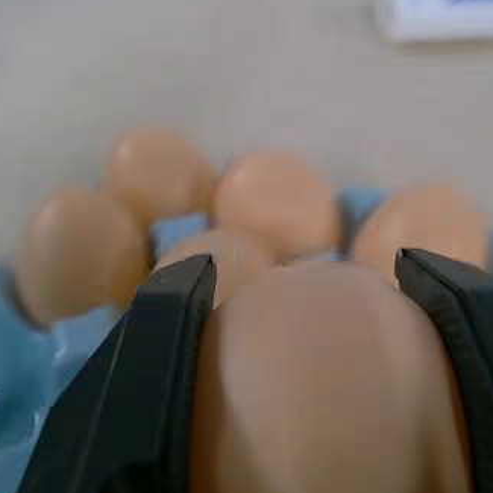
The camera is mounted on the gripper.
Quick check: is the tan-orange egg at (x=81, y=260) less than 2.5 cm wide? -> no
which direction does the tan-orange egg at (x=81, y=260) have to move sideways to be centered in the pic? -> right
